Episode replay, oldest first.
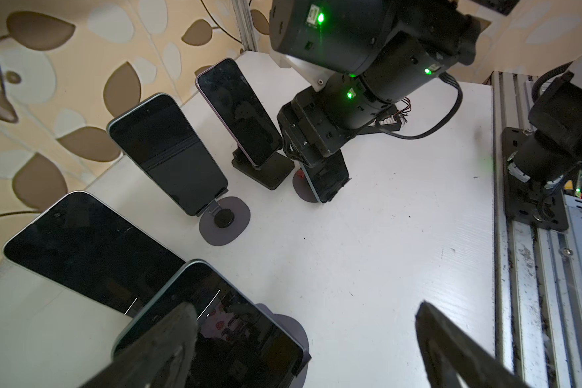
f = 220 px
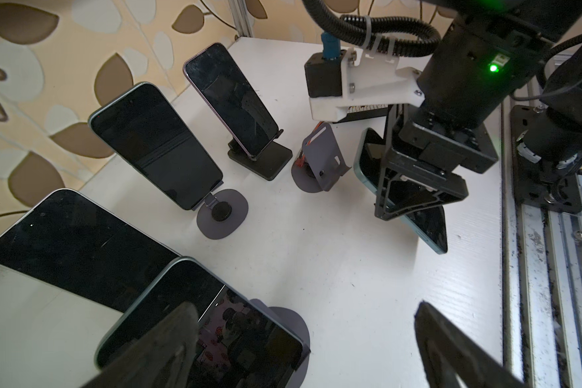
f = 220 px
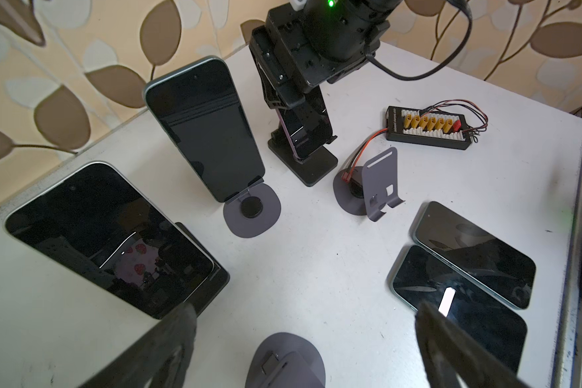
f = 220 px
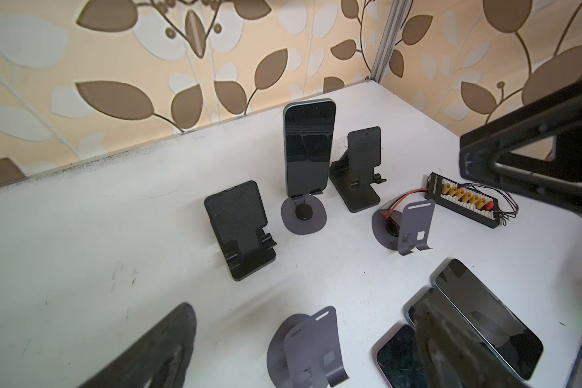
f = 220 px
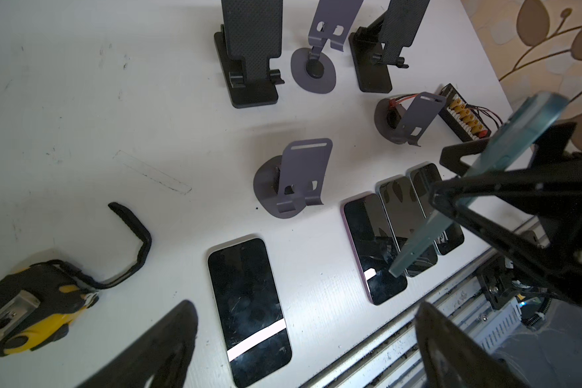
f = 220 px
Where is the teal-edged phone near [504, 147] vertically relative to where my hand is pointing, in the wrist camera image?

0.05 m up

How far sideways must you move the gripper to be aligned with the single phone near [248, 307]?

0.07 m left

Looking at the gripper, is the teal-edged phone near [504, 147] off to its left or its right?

right

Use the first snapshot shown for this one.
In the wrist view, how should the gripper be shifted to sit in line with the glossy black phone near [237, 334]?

0.05 m left, 0.09 m down

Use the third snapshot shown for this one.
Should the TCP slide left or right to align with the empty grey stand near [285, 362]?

left

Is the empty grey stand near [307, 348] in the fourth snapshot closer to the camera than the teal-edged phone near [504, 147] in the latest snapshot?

no

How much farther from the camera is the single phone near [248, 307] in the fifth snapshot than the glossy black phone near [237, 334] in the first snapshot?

0.09 m

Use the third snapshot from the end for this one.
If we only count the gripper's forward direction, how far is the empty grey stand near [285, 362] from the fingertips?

around 0.03 m

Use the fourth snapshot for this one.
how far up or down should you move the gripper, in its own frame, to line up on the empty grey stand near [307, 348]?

0.14 m down

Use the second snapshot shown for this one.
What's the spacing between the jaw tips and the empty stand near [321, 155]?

around 0.25 m

